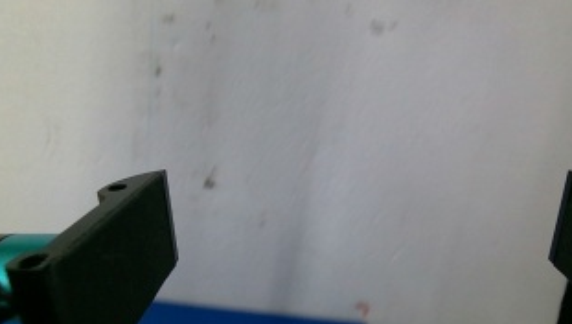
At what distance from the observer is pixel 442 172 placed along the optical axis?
0.255m

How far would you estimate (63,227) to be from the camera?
270 mm

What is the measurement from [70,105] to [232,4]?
11.8 cm

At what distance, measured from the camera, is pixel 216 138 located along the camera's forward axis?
0.849ft

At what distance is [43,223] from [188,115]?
12.0 centimetres

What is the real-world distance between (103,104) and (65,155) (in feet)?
0.137

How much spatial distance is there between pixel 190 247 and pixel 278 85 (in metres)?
0.121

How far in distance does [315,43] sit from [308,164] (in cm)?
7.6

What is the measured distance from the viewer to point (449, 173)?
0.255 metres

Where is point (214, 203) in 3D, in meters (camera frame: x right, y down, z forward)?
(-0.046, 0.027, 0.265)

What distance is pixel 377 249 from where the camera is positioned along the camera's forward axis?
0.867ft

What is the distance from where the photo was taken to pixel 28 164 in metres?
0.267

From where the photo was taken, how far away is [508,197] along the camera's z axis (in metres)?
0.255

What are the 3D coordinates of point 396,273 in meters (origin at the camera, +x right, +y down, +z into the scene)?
(0.076, 0.077, 0.266)

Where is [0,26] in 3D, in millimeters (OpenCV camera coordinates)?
(-168, -80, 256)

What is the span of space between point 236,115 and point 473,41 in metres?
0.157

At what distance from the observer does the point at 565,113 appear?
246 mm

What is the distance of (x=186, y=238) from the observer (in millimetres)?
269
